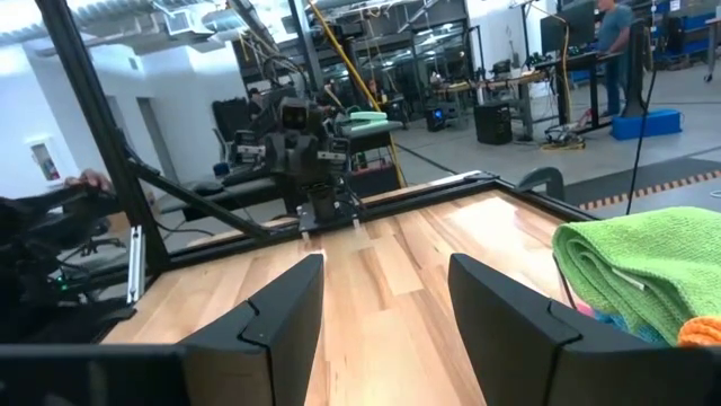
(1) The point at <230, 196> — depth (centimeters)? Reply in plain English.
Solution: That's 108.8 centimetres.
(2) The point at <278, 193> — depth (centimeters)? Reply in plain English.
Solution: That's 110.0 centimetres.
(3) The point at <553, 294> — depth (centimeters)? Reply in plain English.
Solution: That's 40.3 centimetres.
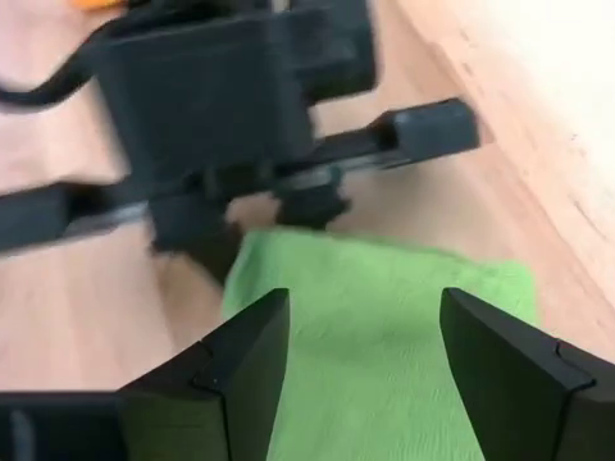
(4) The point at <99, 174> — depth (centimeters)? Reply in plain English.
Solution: That's 24.1 centimetres.
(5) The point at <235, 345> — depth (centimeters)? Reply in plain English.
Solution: That's 7.3 centimetres.
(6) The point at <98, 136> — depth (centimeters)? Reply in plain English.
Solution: That's 25.2 centimetres.
